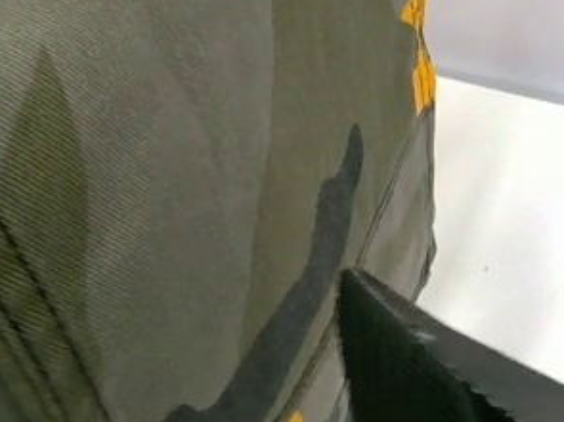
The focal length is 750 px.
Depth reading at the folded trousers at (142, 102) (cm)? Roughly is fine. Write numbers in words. twelve centimetres
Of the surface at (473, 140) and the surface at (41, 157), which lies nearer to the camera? the surface at (41, 157)
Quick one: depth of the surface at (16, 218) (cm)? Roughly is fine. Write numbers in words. ten centimetres
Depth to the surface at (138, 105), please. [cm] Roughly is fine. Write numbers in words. twelve centimetres
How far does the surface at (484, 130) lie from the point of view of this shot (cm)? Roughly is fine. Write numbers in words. sixty-one centimetres
